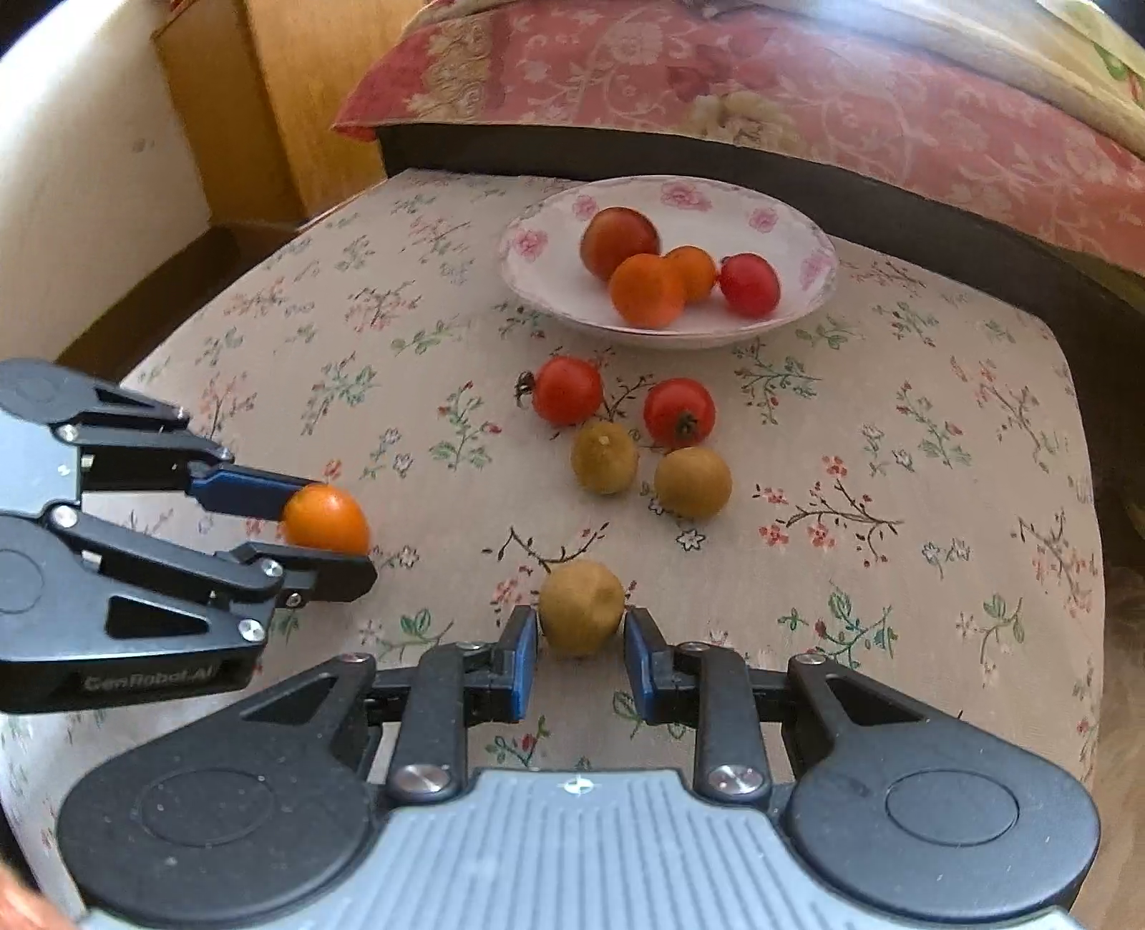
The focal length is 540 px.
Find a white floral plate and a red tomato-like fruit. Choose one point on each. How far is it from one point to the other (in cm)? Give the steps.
White floral plate: at (721, 217), depth ≈ 29.7 cm
Red tomato-like fruit: at (678, 408), depth ≈ 19.7 cm
Gap in the image plane ≈ 15.3 cm
Depth gap = 29.7 - 19.7 = 10.0 cm
Total distance = √(gap in the image plane² + depth gap²) = √(15.3² + 10.0²) = 18.3 cm
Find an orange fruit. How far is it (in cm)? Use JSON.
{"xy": [645, 288], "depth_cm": 22.7}
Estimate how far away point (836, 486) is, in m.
0.193
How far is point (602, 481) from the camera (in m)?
0.191
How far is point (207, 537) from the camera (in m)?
0.203
